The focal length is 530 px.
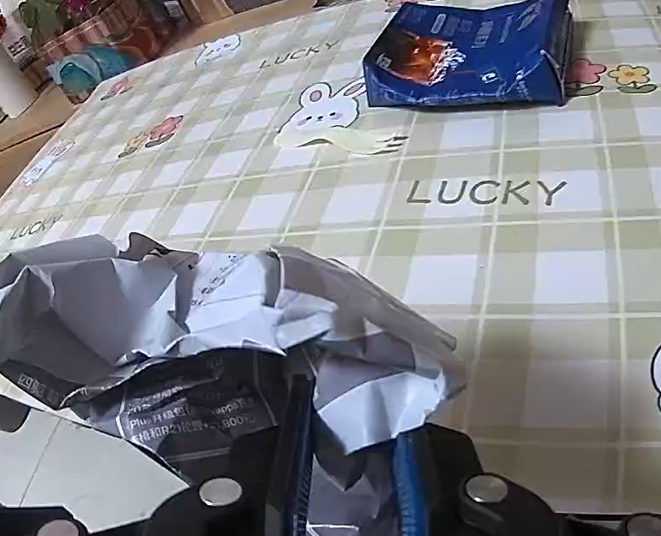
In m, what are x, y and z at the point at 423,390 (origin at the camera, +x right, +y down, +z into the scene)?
(0.018, 0.024, 0.102)

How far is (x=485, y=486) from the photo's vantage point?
7.7 centimetres

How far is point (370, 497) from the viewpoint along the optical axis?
11.5 centimetres

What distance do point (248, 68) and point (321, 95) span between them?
0.166m

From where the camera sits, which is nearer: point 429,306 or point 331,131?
point 429,306

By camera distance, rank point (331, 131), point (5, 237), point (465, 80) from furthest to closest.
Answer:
1. point (5, 237)
2. point (331, 131)
3. point (465, 80)

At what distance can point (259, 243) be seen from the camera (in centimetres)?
34.1

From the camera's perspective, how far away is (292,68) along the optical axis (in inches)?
20.33

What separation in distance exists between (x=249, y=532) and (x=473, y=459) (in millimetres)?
42

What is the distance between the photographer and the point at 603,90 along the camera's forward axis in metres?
0.316

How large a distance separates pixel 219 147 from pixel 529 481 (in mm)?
375

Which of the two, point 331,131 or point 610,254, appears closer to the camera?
point 610,254

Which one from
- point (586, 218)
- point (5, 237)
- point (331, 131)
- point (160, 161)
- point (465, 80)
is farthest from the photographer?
point (5, 237)

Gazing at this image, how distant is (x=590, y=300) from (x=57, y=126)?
1074 mm

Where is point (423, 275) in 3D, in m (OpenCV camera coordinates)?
(0.048, 0.004, 0.272)

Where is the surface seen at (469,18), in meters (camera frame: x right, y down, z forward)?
(0.120, -0.218, 0.414)

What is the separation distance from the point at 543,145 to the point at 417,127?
9.5 centimetres

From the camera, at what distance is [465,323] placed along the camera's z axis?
242 mm

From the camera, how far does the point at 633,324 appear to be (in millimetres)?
205

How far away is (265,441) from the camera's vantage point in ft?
0.311

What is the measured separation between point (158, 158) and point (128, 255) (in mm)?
406

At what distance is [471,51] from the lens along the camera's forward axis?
1.244ft

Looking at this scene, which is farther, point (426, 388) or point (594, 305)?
point (594, 305)
